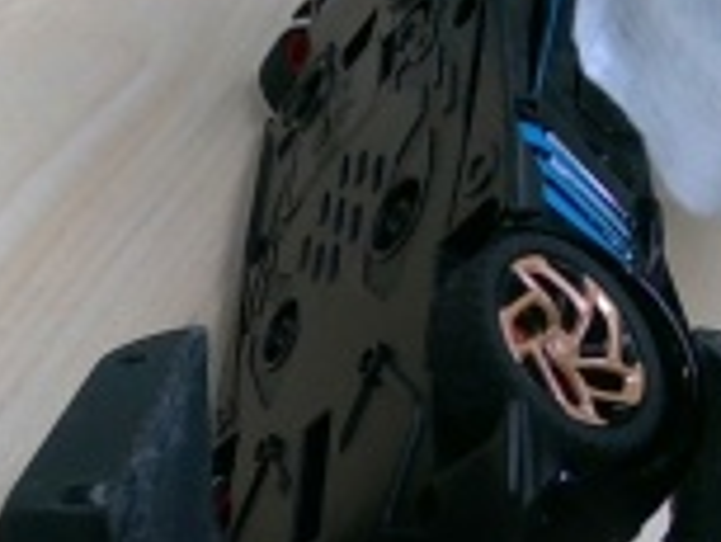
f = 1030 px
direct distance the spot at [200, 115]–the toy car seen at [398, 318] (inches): 4.2
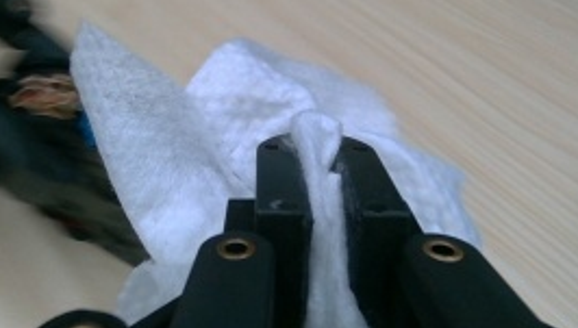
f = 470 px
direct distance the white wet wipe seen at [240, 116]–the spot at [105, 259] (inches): 3.3
